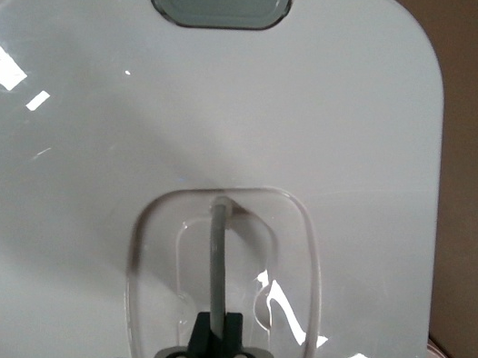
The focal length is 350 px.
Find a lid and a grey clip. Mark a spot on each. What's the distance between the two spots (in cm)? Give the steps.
Lid: pixel (202, 126), depth ≈ 18.5 cm
Grey clip: pixel (219, 6), depth ≈ 17.2 cm
Gap in the image plane ≈ 5.7 cm
Depth gap = 18.5 - 17.2 = 1.3 cm
Total distance = √(gap in the image plane² + depth gap²) = √(5.7² + 1.3²) = 5.8 cm
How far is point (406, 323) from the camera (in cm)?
20.3
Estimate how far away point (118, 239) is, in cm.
19.0
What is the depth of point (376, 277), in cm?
20.1
